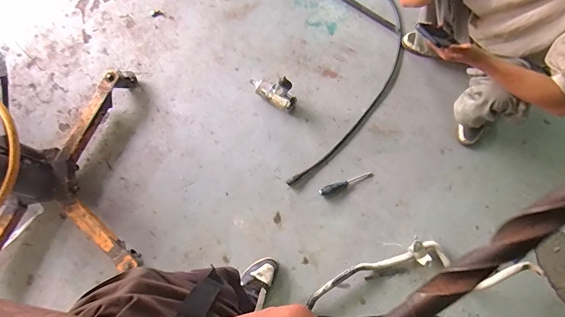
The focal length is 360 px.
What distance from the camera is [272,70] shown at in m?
1.469

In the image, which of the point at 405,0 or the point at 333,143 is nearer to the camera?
the point at 405,0

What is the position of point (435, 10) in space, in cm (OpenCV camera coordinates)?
(48.0, -46.6, 112.0)

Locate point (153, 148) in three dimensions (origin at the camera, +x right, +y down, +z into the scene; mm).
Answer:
(-496, -37, 1370)

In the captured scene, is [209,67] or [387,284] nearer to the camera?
[387,284]

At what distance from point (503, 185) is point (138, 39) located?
1.523 m

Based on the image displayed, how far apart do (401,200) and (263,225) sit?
53.7cm

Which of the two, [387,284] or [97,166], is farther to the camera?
[97,166]

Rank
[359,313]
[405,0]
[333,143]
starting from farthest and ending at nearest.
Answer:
1. [333,143]
2. [359,313]
3. [405,0]

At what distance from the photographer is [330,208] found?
1.341 meters

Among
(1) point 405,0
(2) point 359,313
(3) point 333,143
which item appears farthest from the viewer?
(3) point 333,143

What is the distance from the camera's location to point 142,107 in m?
1.393

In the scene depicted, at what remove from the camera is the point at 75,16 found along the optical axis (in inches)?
59.73

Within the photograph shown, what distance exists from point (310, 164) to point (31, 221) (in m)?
1.033

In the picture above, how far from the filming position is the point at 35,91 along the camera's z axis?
1.407m

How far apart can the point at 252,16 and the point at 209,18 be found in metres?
0.179

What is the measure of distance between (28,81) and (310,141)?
1.143 meters

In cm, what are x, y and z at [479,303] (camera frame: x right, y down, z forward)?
(67.2, 49.6, 121.5)

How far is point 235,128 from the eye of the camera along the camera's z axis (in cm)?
141.2

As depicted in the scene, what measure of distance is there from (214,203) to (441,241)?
830 millimetres

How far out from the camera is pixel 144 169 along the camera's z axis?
1357mm

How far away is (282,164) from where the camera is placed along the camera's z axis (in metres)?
1.366

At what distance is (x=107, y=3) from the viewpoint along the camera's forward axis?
1517 millimetres
